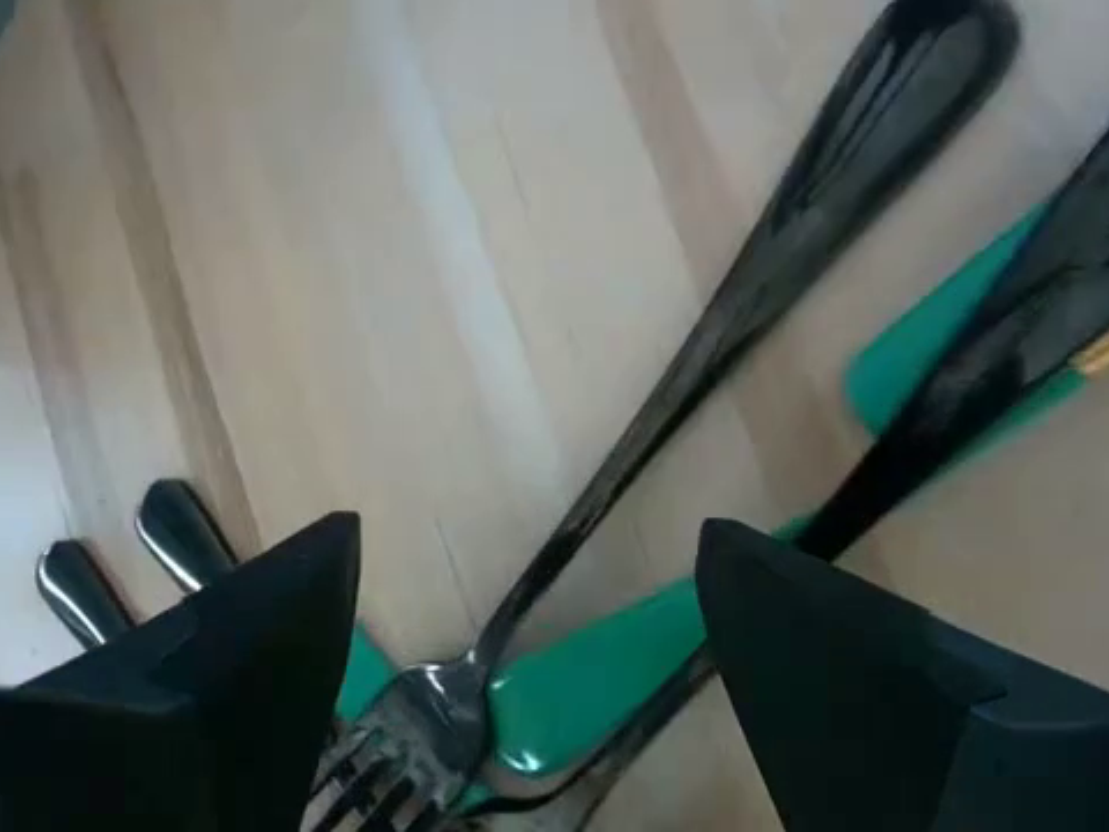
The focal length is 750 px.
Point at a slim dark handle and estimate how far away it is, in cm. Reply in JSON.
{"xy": [75, 588], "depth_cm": 18.5}
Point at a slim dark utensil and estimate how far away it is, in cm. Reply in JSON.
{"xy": [932, 58], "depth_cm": 11.0}
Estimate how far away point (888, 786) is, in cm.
6.4
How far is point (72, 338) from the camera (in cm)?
19.4
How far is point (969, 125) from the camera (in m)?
0.110
